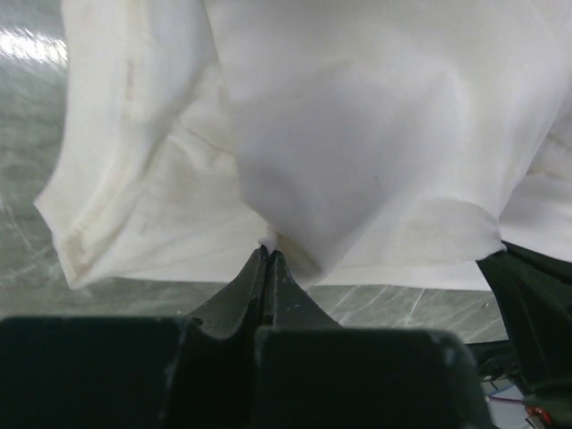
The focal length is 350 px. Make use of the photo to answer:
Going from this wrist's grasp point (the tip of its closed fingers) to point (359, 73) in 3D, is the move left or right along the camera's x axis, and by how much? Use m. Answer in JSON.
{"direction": "right", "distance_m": 0.040}

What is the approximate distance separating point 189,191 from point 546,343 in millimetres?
185

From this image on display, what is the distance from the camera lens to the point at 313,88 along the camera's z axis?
6.33 inches

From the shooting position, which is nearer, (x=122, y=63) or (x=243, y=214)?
(x=122, y=63)

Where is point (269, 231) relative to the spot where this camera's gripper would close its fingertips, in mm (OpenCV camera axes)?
(-3, -9, 56)

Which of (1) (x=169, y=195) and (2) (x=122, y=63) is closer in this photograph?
(2) (x=122, y=63)

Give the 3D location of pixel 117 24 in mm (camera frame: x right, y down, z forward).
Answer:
(-63, -72, 130)

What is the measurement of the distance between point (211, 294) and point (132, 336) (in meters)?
0.219

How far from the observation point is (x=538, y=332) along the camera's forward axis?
165mm

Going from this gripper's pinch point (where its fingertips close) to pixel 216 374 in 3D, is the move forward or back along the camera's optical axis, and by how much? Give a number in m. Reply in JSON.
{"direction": "back", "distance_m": 0.098}

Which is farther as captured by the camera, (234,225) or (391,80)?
(234,225)

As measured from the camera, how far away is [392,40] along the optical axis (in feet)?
0.508

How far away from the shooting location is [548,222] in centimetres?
26.8

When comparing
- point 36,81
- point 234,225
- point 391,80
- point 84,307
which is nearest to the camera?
point 36,81

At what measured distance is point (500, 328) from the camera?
39.6cm

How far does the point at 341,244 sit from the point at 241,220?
0.063 meters

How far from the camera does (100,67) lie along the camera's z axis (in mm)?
137

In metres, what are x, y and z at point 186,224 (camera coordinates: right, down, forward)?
(-0.051, 0.004, 0.180)

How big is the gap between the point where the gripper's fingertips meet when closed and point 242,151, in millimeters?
58

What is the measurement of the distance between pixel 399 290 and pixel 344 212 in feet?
0.430

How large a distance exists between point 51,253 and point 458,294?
0.324 metres

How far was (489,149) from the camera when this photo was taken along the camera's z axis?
7.54 inches

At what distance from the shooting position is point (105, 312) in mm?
232

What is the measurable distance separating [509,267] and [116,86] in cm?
21.0

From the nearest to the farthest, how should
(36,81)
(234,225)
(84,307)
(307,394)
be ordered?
(307,394) → (36,81) → (234,225) → (84,307)

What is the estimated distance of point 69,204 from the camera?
171 mm

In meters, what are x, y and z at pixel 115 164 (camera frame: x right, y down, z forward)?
(-0.080, -0.024, 0.164)
